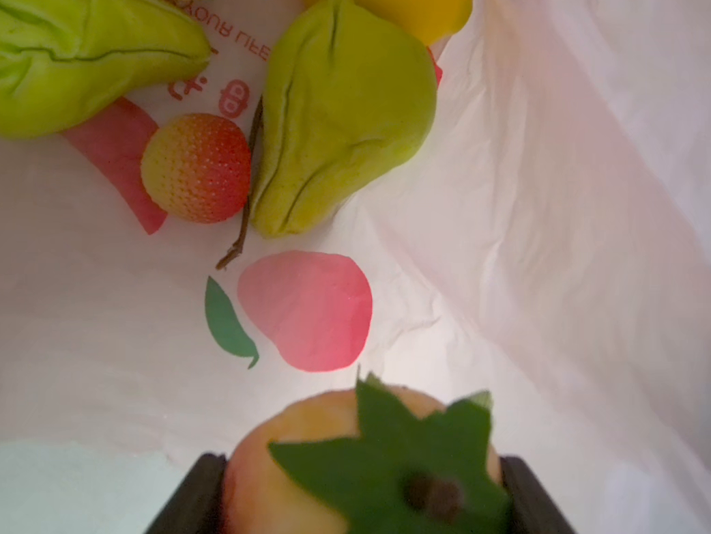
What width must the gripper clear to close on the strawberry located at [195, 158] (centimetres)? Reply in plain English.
The span of the strawberry located at [195, 158] from edge to edge is 3.7 cm.
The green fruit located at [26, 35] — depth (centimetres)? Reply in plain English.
The green fruit located at [26, 35] is at a depth of 12.8 cm.
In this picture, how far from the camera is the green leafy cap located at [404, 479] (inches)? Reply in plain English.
Measured from the camera, the green leafy cap located at [404, 479] is 3.1 in away.
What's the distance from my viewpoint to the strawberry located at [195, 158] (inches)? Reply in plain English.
Along the camera's viewing axis, the strawberry located at [195, 158] is 6.2 in out.
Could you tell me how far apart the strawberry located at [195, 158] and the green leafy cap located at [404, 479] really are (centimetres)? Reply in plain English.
The real-world distance between the strawberry located at [195, 158] and the green leafy cap located at [404, 479] is approximately 12.0 cm.
